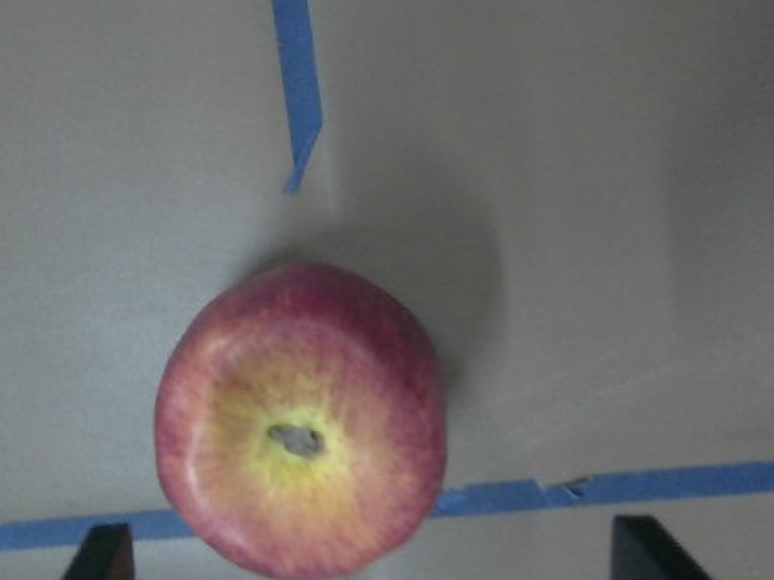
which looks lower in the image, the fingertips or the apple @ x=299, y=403 In the image, the fingertips appear lower than the apple @ x=299, y=403.
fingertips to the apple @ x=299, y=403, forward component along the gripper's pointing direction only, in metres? 0.014 m or so.
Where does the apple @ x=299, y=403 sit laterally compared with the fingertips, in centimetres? 1.4 cm to the left, more or less.
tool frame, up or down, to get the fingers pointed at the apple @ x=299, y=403 Go up.
